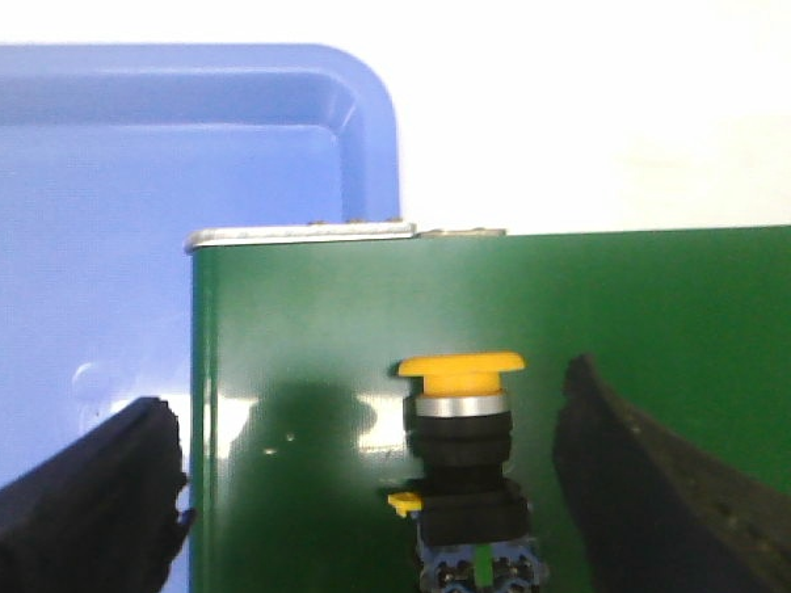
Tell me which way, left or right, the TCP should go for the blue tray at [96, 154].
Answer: Left.
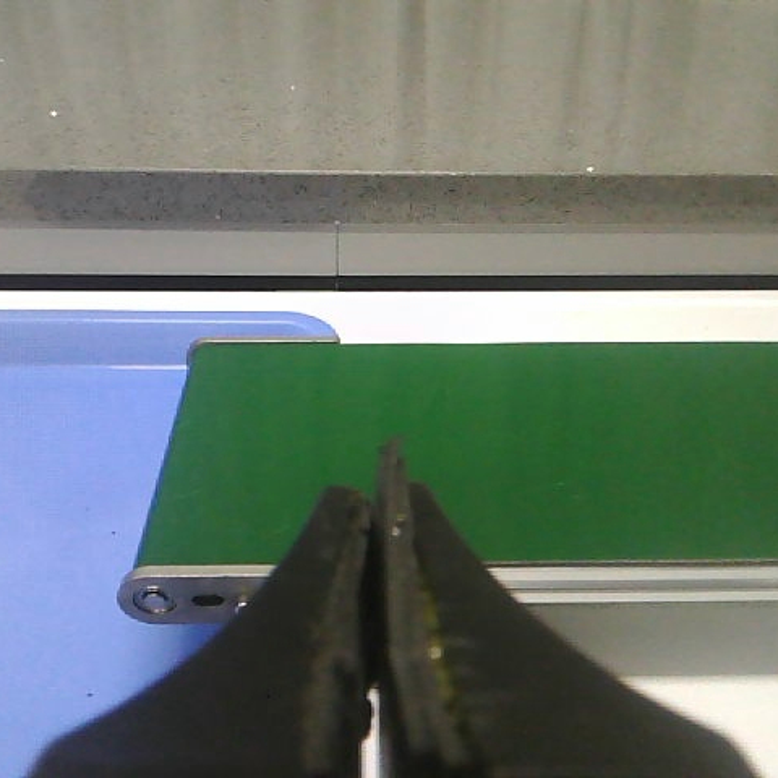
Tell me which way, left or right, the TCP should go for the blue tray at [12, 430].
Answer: Left.
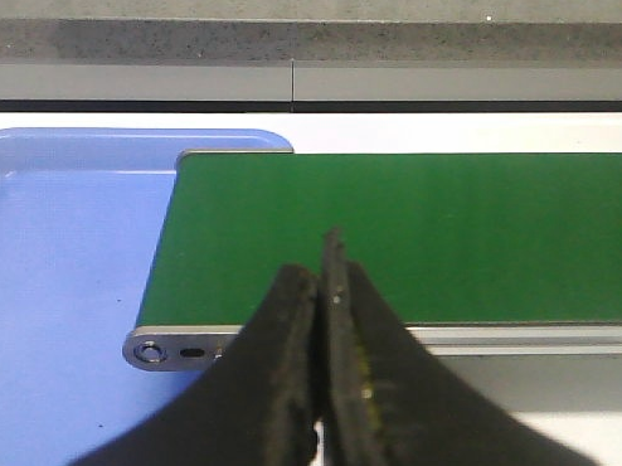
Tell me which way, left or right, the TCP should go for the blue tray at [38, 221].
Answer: Left.
